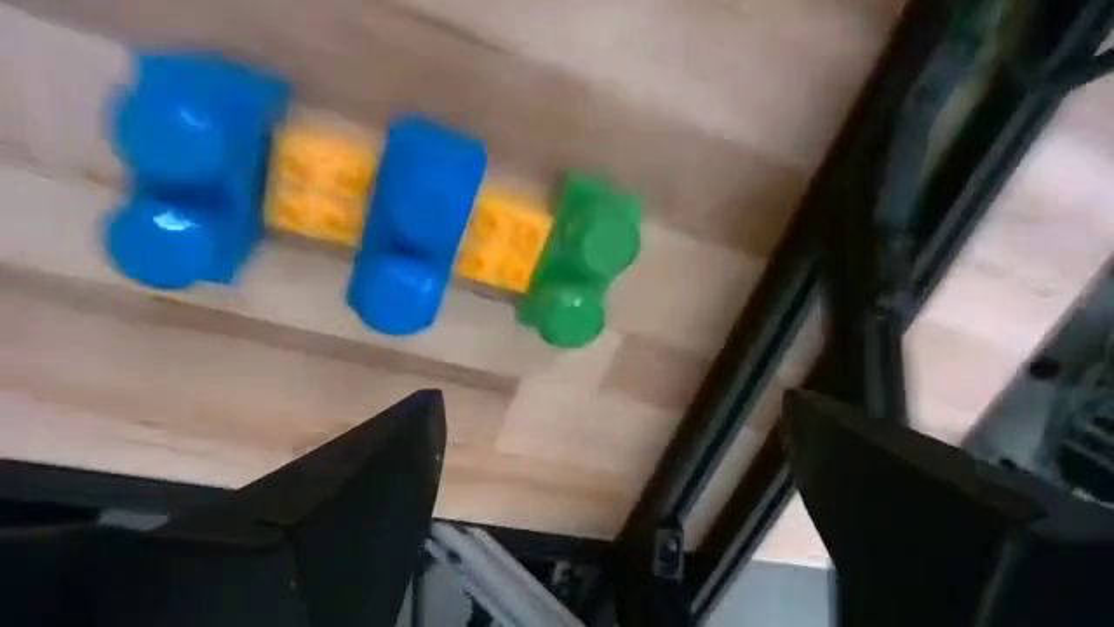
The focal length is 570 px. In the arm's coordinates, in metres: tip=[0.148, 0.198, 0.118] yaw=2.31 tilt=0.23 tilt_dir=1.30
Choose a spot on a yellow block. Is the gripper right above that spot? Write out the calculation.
Yellow block: at (512, 220)
Going straight down, the gripper lands at: (559, 204)
Error right in the picture ≈ -0.018 m
Error up in the picture ≈ -0.003 m
Picture right, in the arm's axes = (cos(yaw), sin(yaw)) = (cos(2.31), sin(2.31)) = (-0.674, 0.739)
Picture up, in the arm's axes = (-sin(yaw), cos(yaw)) = (-0.739, -0.674)
Move = error right × picture right + error up × picture up = -0.018 × (-0.674, 0.739) + (-0.003) × (-0.739, -0.674) = (0.014, -0.011) m
New position = tip + move = (0.148, 0.198) + (0.014, -0.011) = (0.162, 0.187) m
Length of the move = √(0.014² + (-0.011)²) = 0.018 m
Lined up (within 0.02 m)? 0.018 < 0.02, so yes
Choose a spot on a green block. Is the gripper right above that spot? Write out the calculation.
Green block: at (594, 244)
Going straight down, the gripper lands at: (559, 204)
Error right in the picture ≈ 0.010 m
Error up in the picture ≈ -0.011 m
Picture right, in the arm's axes = (cos(yaw), sin(yaw)) = (cos(2.31), sin(2.31)) = (-0.674, 0.739)
Picture up, in the arm's axes = (-sin(yaw), cos(yaw)) = (-0.739, -0.674)
Move = error right × picture right + error up × picture up = 0.010 × (-0.674, 0.739) + (-0.011) × (-0.739, -0.674) = (0.001, 0.015) m
New position = tip + move = (0.148, 0.198) + (0.001, 0.015) = (0.149, 0.213) m
Length of the move = √(0.001² + 0.015²) = 0.015 m
Lined up (within 0.02 m)? 0.015 < 0.02, so yes
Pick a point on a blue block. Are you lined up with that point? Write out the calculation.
Blue block: at (436, 159)
Going straight down, the gripper lands at: (559, 204)
Error right in the picture ≈ -0.039 m
Error up in the picture ≈ 0.025 m
Picture right, in the arm's axes = (cos(yaw), sin(yaw)) = (cos(2.31), sin(2.31)) = (-0.674, 0.739)
Picture up, in the arm's axes = (-sin(yaw), cos(yaw)) = (-0.739, -0.674)
Move = error right × picture right + error up × picture up = -0.039 × (-0.674, 0.739) + 0.025 × (-0.739, -0.674) = (0.008, -0.046) m
New position = tip + move = (0.148, 0.198) + (0.008, -0.046) = (0.156, 0.152) m
Length of the move = √(0.008² + (-0.046)²) = 0.047 m
Lined up (within 0.02 m)? 0.047 ≥ 0.02, so no
